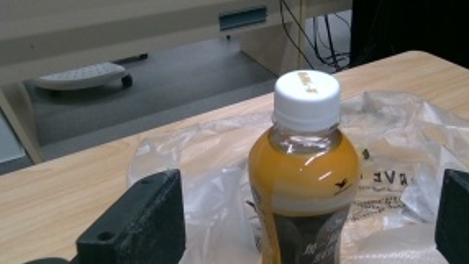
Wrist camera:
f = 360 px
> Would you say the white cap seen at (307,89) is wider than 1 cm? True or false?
true
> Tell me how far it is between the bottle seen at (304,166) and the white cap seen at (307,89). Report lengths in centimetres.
3.5 cm
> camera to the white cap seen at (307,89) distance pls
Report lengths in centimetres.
15.6 cm
